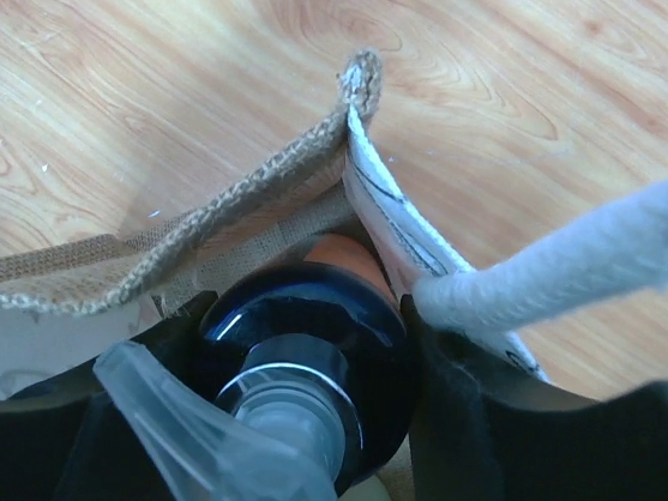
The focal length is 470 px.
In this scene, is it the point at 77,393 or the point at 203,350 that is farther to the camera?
the point at 203,350

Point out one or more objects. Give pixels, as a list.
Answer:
- orange bottle (343,253)
- white rope handle (595,247)
- bag (187,253)

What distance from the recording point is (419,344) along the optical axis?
106mm

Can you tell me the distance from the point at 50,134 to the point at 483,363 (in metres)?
0.246

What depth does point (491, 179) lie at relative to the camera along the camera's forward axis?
0.230 metres

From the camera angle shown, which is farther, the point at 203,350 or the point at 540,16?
the point at 540,16

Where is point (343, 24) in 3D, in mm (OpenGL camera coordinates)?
(5, 110, -225)

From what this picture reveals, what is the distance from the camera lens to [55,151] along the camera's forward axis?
0.240 meters

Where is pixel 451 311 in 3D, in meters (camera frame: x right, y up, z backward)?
(0.024, -0.012, -0.097)

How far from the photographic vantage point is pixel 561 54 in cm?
22.1

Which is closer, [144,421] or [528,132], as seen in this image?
[144,421]

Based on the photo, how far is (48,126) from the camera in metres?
0.239

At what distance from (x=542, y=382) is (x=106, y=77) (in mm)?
244

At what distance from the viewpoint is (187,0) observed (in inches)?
8.97

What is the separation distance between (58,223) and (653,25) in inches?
12.27

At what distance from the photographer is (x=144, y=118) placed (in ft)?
0.773

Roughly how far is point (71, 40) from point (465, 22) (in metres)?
0.198

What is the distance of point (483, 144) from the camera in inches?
8.98
